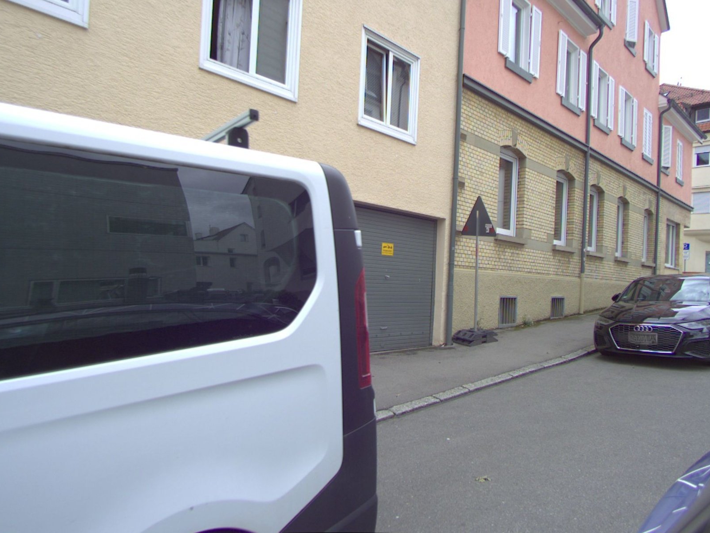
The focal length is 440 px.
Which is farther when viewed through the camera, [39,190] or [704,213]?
[704,213]

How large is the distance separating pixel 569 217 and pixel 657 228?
7.62 metres

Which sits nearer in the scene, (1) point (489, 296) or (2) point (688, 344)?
(2) point (688, 344)

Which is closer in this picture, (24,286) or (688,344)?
(24,286)

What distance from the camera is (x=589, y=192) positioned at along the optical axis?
1455 cm

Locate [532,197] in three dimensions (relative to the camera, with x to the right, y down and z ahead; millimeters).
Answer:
(4306, -1613, 10879)

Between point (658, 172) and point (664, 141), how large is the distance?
1.45 m

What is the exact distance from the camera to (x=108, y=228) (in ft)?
3.80

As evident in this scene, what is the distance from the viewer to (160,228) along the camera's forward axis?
52.1 inches

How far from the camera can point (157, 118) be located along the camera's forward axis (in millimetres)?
1225

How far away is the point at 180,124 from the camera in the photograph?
1315mm

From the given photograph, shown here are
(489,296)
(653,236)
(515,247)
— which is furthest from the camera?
(653,236)

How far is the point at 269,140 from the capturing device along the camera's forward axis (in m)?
1.61

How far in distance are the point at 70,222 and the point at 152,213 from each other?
21 cm

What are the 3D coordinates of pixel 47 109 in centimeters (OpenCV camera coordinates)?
(-76, -37, 106)

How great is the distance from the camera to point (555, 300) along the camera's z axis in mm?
12321

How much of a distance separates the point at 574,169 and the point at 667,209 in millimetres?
9173

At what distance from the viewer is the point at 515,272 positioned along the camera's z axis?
10.3m

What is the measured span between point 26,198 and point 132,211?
0.31 m

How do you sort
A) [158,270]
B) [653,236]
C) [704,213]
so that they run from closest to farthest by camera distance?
[158,270]
[653,236]
[704,213]

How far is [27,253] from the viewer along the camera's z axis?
1025mm

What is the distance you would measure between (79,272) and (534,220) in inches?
440

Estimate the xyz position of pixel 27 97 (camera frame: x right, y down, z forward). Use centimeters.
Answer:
(-86, -42, 112)
